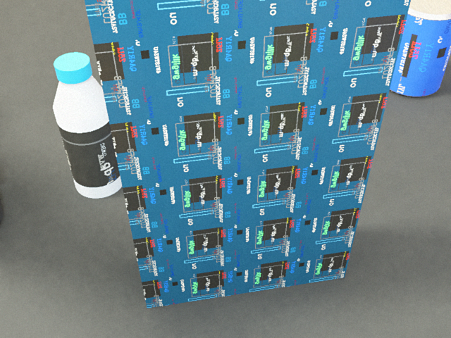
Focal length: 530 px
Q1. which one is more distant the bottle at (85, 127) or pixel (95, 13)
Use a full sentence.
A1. Checking the bottle at (85, 127) against pixel (95, 13), the farther from the camera turns out to be the bottle at (85, 127).

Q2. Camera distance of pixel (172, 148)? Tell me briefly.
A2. The camera sees pixel (172, 148) at a depth of 13.0 in.

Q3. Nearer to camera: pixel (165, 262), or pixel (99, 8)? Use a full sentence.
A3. Between pixel (165, 262) and pixel (99, 8), the lens is nearest to pixel (99, 8).

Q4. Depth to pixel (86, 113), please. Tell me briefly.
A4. The camera's distance to pixel (86, 113) comes out to 18.4 in.

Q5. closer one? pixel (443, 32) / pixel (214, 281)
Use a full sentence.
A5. Between pixel (443, 32) and pixel (214, 281), the lens is nearest to pixel (214, 281).

